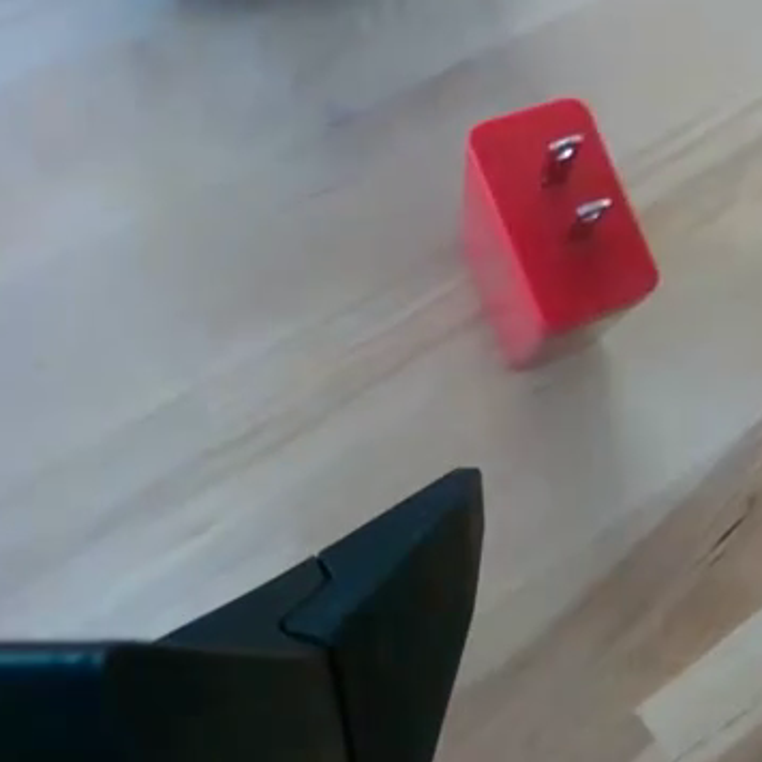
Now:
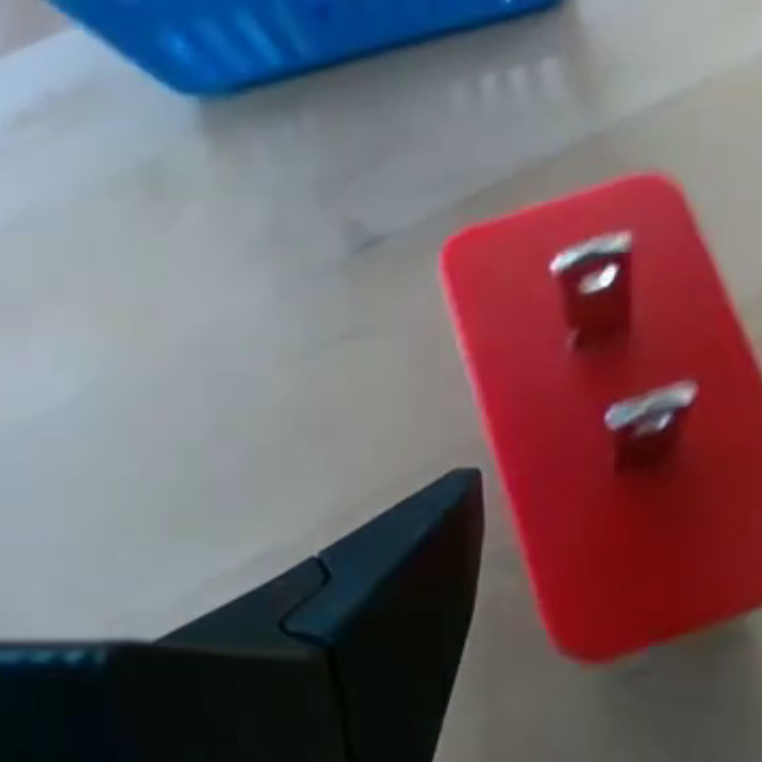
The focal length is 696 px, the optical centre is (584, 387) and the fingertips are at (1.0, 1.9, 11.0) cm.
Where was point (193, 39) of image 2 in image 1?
out of view
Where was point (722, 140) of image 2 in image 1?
[584, 57]
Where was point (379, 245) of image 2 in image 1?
[350, 122]
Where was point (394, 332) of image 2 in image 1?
[370, 186]
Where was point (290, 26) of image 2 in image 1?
out of view
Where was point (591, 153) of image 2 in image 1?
[499, 62]
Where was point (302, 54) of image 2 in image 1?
out of view
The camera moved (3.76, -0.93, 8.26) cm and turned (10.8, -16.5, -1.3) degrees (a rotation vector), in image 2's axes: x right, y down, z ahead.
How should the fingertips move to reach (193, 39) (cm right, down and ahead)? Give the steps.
Same point in image 1: out of view, so can't triangulate
Estimated depth: about 12.9 cm
Right of the camera = (x - centre x) * depth / focal length = (193 - 584) * 12.9 / 696 = -7.2 cm
Down from the camera = (y - centre y) * depth / focal length = (39 - 387) * 12.9 / 696 = -6.5 cm
From the fingertips = (right, down, depth) - fingertips = (-7.2, -6.5, 12.9) - (1.0, 1.9, 11.0) = (-8.2, -8.4, 1.9) cm
If I closed now, would that point be between the fingertips? no
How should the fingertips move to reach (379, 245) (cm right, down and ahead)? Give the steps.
Same point in image 1: (350, 122)
Lens distortion: small
Without the rotation = (350, 122) rotated by (-10.8, 16.5, 1.3) degrees = (569, 271)
Disparity in x = 569 - 379 = 190 px
Pixels from centre = 569 - 584 = -15 px
Depth = (focal length * move right - pixels from centre * move ahead) / disparity = (696 * 3.76 - (-15) * 8.26) / 190 = (2616.96 - (-123.9)) / 190 = 2740.86 / 190 = 14.4 cm
Right of the camera = (x - centre x) * depth / focal length = (379 - 584) * 14.4 / 696 = -4.2 cm
Down from the camera = (y - centre y) * depth / focal length = (245 - 387) * 14.4 / 696 = -2.9 cm
From the fingertips = (right, down, depth) - fingertips = (-4.2, -2.9, 14.4) - (1.0, 1.9, 11.0) = (-5.2, -4.8, 3.4) cm
If I closed now, would that point be between the fingertips? no
